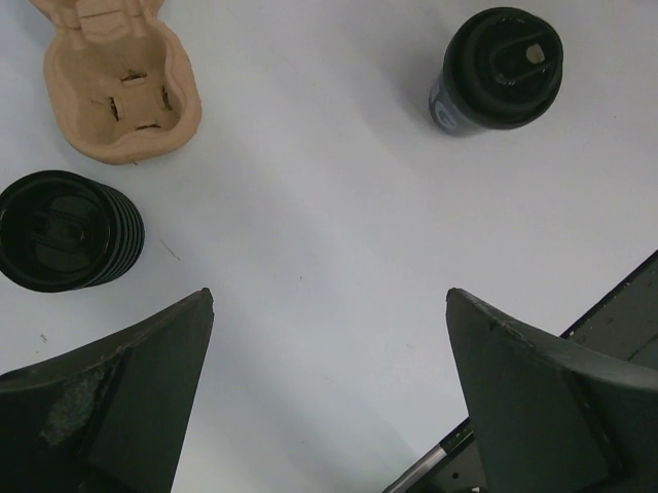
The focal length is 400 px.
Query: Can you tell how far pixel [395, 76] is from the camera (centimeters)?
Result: 38.6 cm
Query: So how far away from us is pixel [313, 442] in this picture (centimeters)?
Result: 39.0 cm
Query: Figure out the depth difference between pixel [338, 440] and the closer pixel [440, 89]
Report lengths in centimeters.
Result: 5.7 cm
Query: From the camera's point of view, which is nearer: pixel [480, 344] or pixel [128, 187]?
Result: pixel [480, 344]
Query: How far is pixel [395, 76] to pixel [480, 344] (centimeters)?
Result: 33.5 cm
